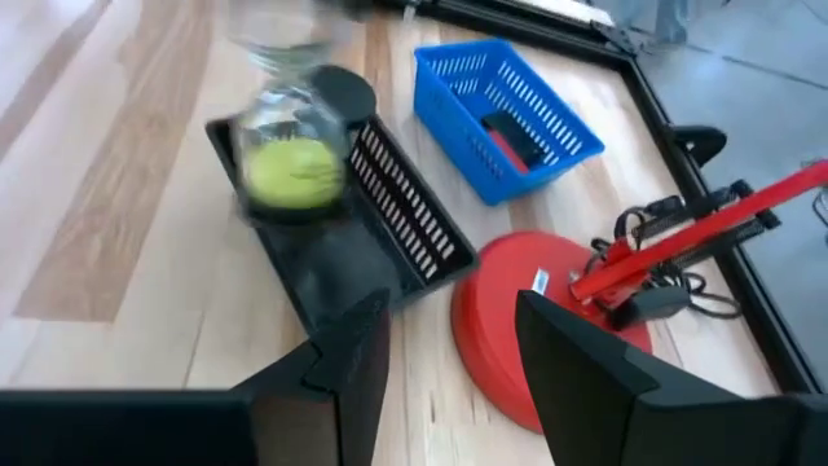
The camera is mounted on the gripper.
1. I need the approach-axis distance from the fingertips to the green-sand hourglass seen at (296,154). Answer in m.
0.134 m
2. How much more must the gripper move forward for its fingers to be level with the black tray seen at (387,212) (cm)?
20.1 cm
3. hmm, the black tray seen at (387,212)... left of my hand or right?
left
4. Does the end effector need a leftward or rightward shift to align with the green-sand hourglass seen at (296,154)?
left
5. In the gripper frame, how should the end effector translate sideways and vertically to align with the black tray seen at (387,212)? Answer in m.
0.031 m left and 0.038 m down
